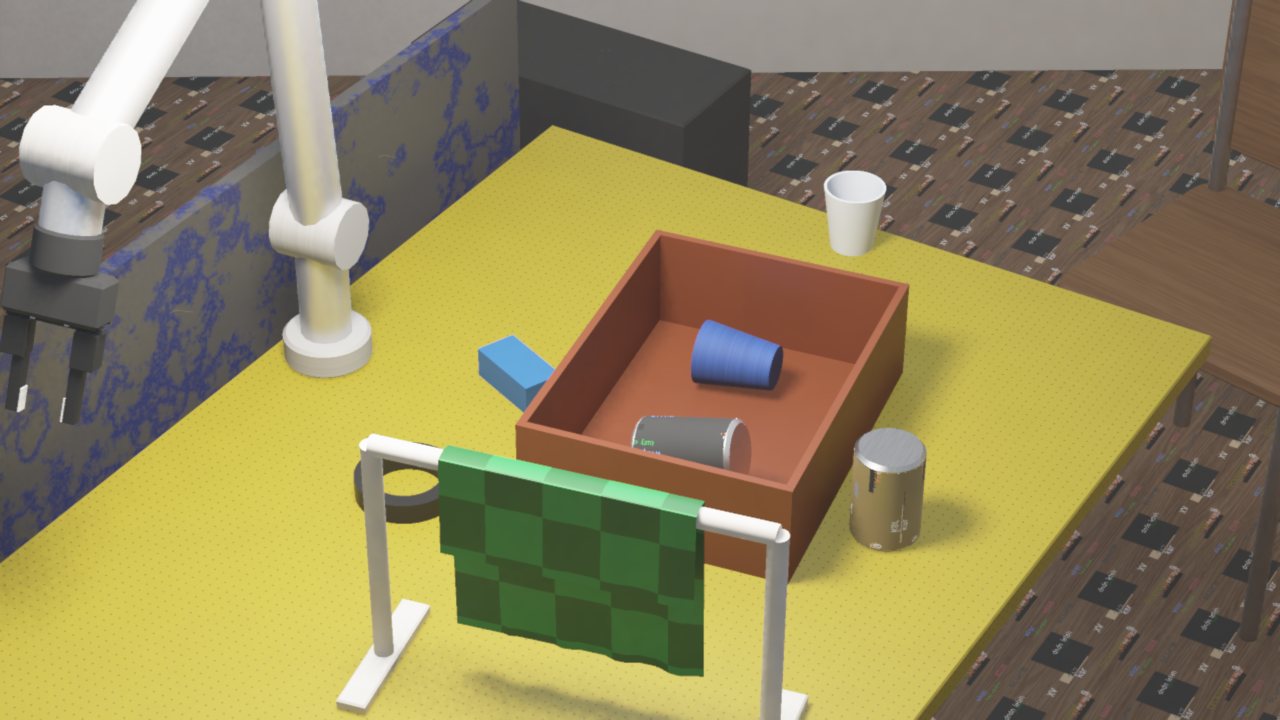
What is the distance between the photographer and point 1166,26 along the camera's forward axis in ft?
17.894

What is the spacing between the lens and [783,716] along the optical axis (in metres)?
2.595

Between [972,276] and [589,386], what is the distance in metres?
0.542

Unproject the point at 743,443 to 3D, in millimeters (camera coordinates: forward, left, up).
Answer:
(2821, -107, -86)

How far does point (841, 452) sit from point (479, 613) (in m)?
0.469

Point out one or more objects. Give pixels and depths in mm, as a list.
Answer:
- cup [853,210]: 3223 mm
- can [887,489]: 2764 mm

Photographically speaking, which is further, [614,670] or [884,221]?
[884,221]

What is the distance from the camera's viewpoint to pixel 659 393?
303.5 cm

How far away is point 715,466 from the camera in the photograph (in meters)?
2.786

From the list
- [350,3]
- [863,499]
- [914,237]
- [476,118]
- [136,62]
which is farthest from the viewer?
[350,3]

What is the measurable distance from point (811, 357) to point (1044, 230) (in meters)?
2.012

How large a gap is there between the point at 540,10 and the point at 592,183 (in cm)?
141.0

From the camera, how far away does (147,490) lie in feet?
9.492

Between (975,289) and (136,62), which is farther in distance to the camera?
(975,289)

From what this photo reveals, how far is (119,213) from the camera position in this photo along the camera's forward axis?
5047 millimetres

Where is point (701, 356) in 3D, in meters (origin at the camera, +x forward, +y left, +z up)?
(3.003, -0.068, 0.004)

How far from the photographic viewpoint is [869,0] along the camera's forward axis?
17.730ft

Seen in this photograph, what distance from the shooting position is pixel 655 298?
3.119 metres
